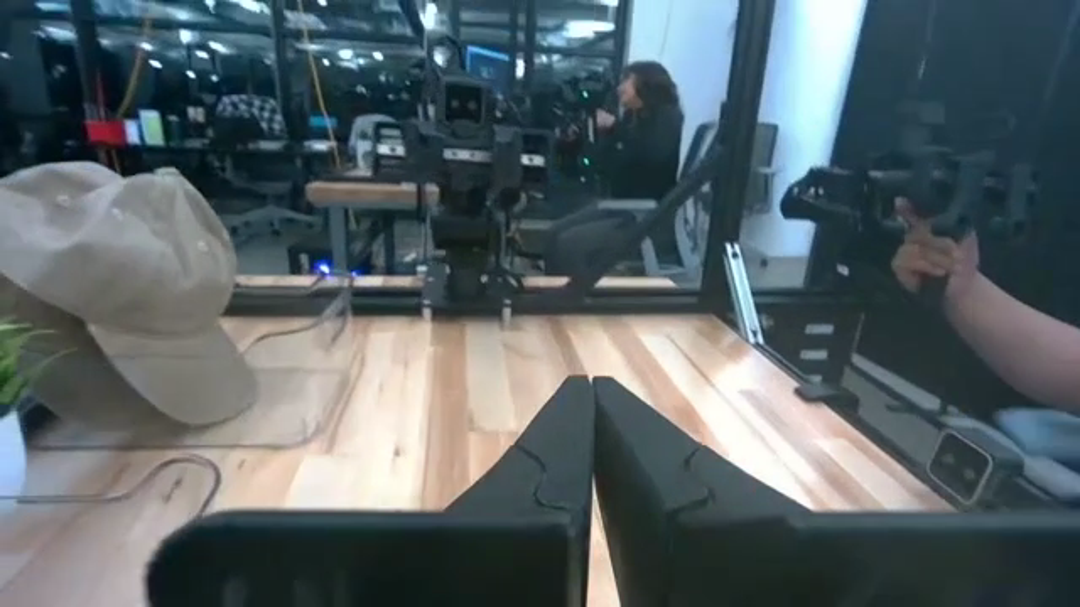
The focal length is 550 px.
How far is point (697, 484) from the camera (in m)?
0.063
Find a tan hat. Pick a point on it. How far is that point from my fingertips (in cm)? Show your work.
Where the fingertips would meet: at (594, 404), depth ≈ 11.0 cm
Tan hat: at (118, 255), depth ≈ 38.3 cm
Forward = object depth - fingertip depth = 38.3 - 11.0 = 27.3 cm
Right of the fingertips ≈ -31.1 cm
Down from the fingertips ≈ -5.7 cm
Straight-line distance = sqrt(forward^2 + right^2 + down^2) = sqrt(27.3^2 + (-31.1)^2 + (-5.7)^2) = 41.8 cm
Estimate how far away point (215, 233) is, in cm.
48.4
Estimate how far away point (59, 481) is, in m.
0.390
